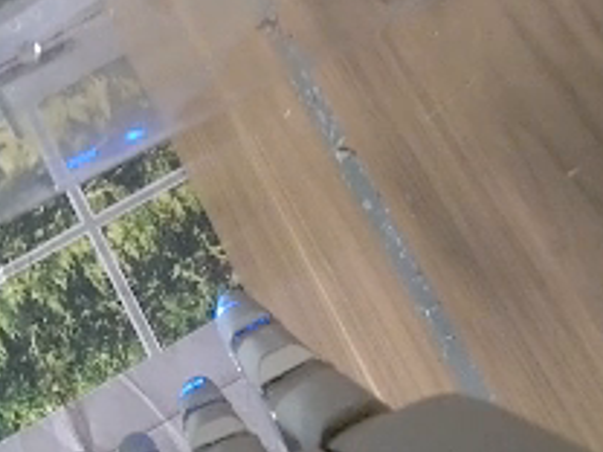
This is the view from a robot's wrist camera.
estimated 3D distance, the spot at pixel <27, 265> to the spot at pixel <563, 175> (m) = 0.429
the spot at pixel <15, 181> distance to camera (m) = 0.146
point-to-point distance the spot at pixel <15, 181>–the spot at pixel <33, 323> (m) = 0.382
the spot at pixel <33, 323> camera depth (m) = 0.489
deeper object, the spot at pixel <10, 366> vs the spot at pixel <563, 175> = spot at pixel <10, 366>
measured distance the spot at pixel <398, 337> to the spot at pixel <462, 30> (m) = 0.139
